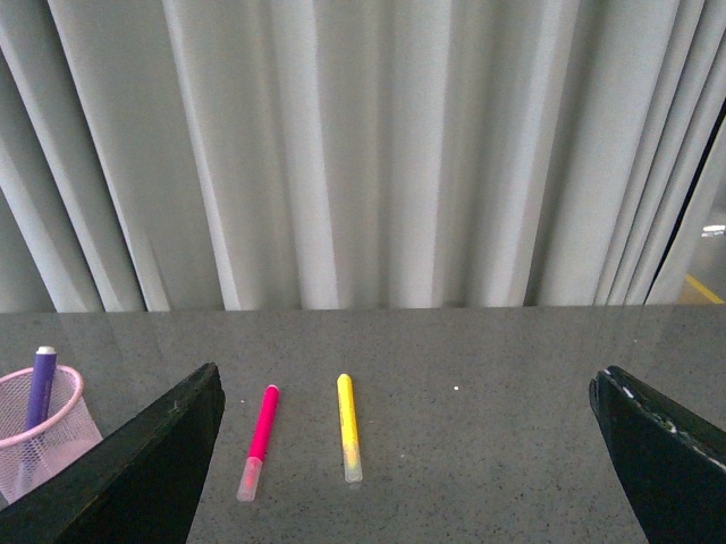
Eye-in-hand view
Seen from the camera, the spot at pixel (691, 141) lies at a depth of 0.517 meters.
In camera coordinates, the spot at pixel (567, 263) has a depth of 0.633 meters.
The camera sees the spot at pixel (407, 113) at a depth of 0.546 meters.
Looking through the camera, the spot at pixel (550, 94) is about 0.501 meters away.
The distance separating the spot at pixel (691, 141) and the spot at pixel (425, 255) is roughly 0.336 meters.
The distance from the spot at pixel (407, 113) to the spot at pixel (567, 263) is 0.307 meters.
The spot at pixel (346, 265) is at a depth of 0.648 meters.
